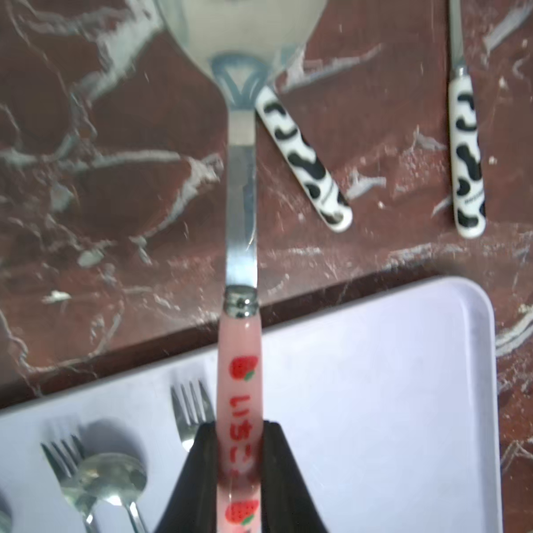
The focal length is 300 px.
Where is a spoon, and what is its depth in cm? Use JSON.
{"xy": [112, 474], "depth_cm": 16.3}
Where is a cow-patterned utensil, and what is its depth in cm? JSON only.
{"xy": [465, 154], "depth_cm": 16.7}
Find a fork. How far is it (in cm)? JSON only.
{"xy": [65, 458], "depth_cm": 17.6}
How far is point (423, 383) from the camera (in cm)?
20.3
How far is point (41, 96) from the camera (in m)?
0.142
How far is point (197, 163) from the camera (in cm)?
15.8
